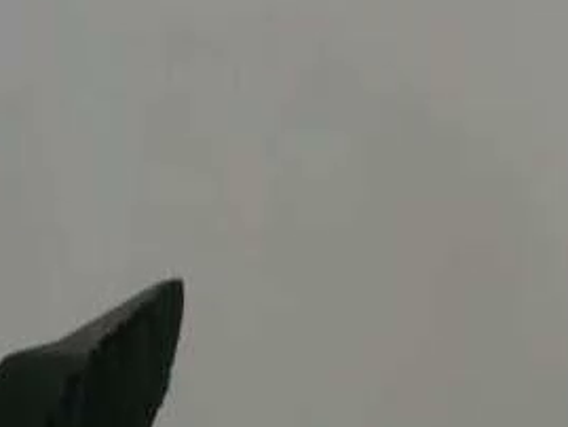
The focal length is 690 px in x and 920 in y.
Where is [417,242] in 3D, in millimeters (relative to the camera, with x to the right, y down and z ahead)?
(95, 15, 480)

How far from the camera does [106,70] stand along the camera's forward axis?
49.6cm

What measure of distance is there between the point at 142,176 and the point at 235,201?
2.50 inches

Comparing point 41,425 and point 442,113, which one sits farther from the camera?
point 442,113

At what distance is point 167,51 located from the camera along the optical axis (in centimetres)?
49.4

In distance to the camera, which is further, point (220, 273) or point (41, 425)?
point (220, 273)

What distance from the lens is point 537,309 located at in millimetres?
473

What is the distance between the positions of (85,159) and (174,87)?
7.0 cm

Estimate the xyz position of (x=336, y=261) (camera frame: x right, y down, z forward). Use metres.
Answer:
(0.038, 0.025, 0.483)

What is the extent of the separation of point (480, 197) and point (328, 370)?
0.466ft

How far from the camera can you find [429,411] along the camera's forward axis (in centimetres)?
47.4

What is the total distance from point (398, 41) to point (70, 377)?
41.9cm

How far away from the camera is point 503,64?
1.581ft

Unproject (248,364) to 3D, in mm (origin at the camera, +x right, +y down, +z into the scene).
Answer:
(-23, 79, 483)

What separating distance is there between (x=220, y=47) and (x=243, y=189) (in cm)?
7.4

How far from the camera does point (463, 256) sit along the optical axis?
1.567 ft

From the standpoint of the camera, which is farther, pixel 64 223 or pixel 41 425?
pixel 64 223

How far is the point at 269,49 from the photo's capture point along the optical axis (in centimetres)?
49.1

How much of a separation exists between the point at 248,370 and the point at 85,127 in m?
0.164

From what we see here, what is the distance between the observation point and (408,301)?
1.570 ft

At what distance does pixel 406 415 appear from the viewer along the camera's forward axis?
47.5 cm
